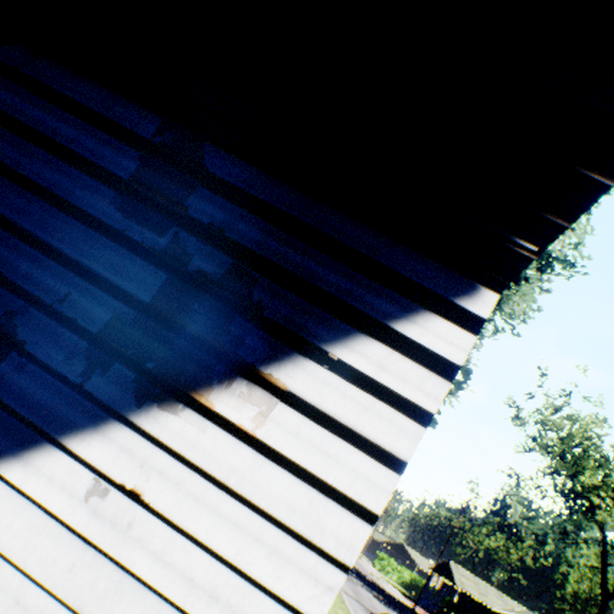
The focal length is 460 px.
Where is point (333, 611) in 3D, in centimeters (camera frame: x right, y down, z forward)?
(109, 1244, 1766)

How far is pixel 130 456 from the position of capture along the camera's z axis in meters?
1.83

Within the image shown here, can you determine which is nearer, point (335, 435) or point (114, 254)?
point (335, 435)

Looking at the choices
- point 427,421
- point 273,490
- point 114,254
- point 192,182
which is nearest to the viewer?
point 273,490

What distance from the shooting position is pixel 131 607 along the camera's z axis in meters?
1.62

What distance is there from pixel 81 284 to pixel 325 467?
1.39 m

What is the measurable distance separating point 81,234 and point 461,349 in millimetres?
1860

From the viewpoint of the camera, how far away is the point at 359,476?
1846mm

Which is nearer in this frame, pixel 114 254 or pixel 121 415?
pixel 121 415

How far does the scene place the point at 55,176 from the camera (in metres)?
2.34

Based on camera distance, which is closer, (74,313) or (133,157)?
(74,313)

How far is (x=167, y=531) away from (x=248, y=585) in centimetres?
38

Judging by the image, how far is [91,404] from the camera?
191 centimetres

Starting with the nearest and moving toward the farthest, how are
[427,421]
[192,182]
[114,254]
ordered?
1. [427,421]
2. [114,254]
3. [192,182]

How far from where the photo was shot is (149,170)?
7.76 feet

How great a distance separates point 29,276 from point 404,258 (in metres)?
1.77

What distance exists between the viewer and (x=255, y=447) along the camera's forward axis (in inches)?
73.6

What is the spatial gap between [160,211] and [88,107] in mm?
767

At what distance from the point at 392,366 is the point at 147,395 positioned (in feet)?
3.53

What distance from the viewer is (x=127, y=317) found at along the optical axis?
2066mm

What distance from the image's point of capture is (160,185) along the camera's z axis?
2336mm

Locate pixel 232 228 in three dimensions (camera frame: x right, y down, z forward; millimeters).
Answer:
(-363, -369, 2257)

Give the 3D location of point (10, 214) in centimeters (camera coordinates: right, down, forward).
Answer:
(-147, -45, 225)
